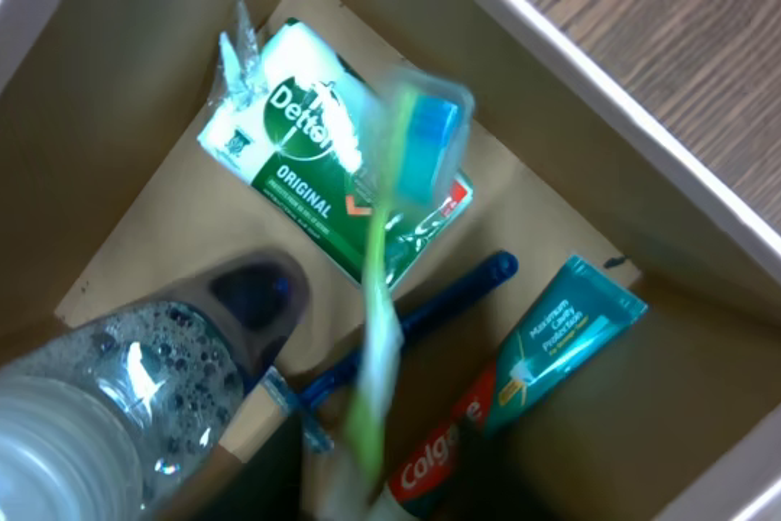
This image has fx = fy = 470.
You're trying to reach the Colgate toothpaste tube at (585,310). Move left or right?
Right
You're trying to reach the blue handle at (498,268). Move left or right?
Right
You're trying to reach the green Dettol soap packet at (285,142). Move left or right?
Left
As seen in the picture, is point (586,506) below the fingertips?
Yes
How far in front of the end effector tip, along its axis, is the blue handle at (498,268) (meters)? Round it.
0.10 m
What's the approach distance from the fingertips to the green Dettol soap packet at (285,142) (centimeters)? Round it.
9 cm
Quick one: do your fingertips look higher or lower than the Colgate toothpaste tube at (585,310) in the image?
Lower
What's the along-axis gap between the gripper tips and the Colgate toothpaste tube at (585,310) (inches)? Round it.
3 in
